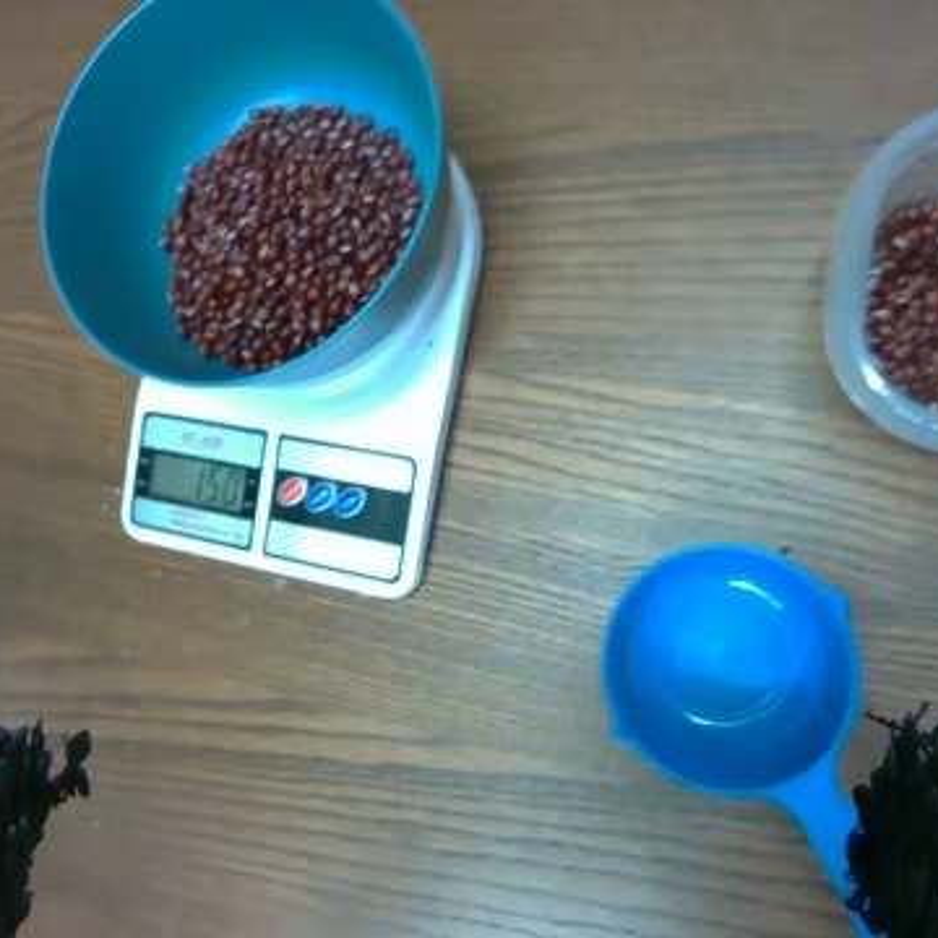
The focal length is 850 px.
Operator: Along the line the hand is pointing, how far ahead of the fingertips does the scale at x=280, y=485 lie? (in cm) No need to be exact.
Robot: 27 centimeters
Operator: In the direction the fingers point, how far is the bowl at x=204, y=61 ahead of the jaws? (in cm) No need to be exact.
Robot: 32 centimeters
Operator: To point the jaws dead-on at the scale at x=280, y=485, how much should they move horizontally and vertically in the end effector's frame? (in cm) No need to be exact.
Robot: 9 centimeters to the left / 10 centimeters down
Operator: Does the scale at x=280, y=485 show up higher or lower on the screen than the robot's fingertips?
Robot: higher
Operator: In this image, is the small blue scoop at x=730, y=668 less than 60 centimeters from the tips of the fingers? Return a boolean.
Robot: true
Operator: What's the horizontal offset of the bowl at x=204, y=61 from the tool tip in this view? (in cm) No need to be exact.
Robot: 11 centimeters to the left
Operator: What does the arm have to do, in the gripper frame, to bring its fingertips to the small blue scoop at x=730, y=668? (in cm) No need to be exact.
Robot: 10 centimeters to the right / 13 centimeters down / 19 centimeters forward
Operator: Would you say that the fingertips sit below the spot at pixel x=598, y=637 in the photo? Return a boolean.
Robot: true
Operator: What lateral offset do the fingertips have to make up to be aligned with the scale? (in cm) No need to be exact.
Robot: 9 centimeters to the left
